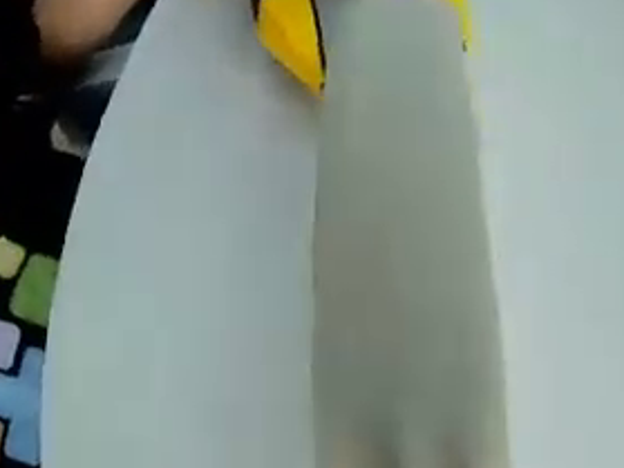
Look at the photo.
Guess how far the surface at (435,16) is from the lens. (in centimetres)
19.1 centimeters
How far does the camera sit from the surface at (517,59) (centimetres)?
21.2 centimeters
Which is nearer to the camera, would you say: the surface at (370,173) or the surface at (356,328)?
The surface at (356,328)
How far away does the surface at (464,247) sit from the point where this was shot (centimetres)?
14.3 centimeters
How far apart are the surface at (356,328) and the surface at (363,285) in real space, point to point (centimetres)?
1.3 centimeters
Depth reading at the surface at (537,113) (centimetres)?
19.5 centimeters
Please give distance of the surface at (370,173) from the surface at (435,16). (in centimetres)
8.9 centimeters
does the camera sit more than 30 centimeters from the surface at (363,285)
No
